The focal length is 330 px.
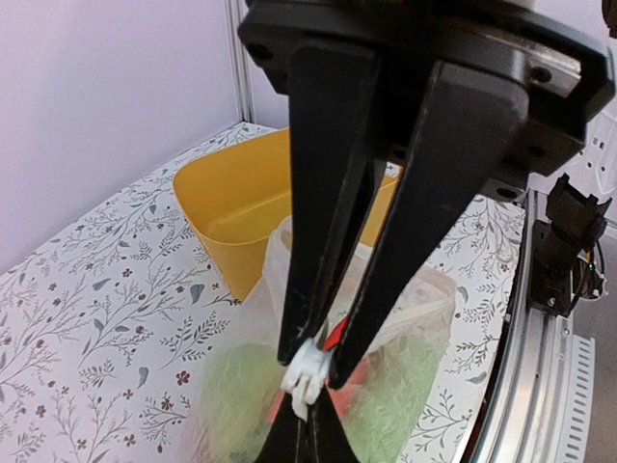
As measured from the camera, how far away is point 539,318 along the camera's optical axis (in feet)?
1.121

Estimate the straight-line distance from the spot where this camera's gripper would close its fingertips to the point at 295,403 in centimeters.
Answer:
2.1

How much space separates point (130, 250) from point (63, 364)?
0.210 meters

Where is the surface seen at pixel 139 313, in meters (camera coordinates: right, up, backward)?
(-0.216, -0.111, -0.381)

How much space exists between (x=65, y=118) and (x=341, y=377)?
640 mm

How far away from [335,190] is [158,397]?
338 millimetres

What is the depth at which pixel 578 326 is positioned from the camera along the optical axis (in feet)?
1.051

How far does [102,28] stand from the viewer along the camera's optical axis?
456 mm

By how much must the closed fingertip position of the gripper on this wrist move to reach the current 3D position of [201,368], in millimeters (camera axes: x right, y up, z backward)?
(-113, -102, -229)

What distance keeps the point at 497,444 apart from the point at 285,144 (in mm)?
493

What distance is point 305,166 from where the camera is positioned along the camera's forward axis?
0.227 ft

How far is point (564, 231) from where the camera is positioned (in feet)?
1.119

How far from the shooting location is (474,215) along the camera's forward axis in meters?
0.507

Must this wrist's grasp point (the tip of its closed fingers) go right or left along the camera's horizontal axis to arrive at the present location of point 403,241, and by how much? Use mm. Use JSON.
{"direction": "right", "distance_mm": 20}

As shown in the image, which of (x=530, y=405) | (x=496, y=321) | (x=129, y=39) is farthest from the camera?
(x=129, y=39)

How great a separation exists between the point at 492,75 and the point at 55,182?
26.50 inches

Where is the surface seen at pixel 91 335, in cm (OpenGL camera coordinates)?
(-27.9, -14.0, -34.9)

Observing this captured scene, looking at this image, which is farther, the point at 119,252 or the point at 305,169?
the point at 119,252

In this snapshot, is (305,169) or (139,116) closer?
(305,169)

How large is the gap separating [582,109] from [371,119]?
59mm

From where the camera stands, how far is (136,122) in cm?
60.6

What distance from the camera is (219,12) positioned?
0.664 m

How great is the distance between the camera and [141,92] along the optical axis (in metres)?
0.587

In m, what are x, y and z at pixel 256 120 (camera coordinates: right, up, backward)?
(-0.135, 0.298, -0.876)

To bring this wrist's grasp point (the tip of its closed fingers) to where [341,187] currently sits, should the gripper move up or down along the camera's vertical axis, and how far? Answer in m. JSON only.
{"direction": "up", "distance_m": 0.060}

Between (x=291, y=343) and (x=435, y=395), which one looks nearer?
(x=291, y=343)

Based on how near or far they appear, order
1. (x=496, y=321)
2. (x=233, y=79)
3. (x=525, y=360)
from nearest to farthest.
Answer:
(x=525, y=360)
(x=496, y=321)
(x=233, y=79)
